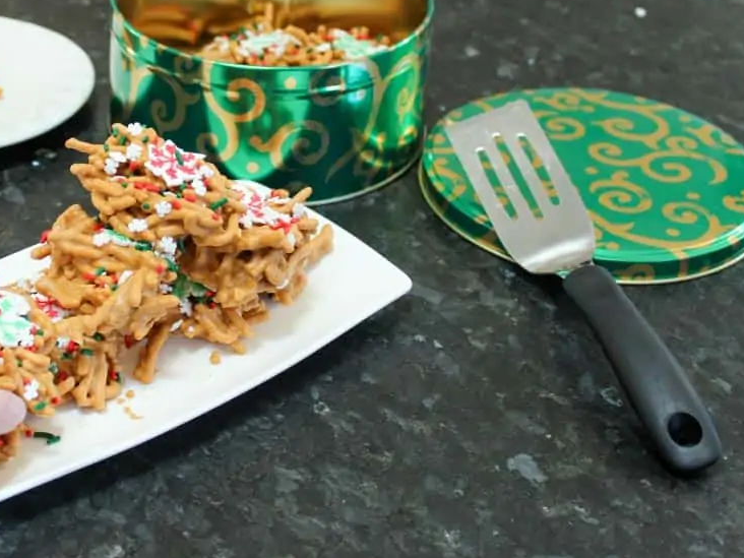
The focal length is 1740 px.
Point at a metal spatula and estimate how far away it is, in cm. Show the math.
Pixel: (583, 281)
Edge pixels: (480, 116), (705, 467)
Size in pixels = sqrt((705 - 480)**2 + (467 - 116)**2) = 417 px
Real size ~ 20.2 cm
Distance = focal length * real size / size in pixels = 1740 * 20.2 / 417 = 84.3 cm
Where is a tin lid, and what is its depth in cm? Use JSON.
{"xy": [626, 182], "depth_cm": 90.7}
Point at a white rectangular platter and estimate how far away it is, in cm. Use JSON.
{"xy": [178, 368], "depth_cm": 77.1}
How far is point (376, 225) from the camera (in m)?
0.899
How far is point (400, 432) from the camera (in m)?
0.761
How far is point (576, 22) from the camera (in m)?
1.127
